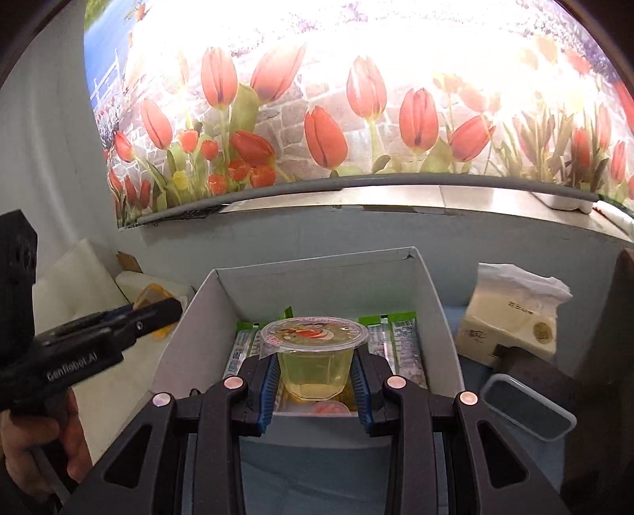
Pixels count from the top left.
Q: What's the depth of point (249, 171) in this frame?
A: about 16 in
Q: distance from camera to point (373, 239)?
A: about 17 in
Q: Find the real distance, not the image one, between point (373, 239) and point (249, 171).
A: about 10 in
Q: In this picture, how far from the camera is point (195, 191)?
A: about 18 in
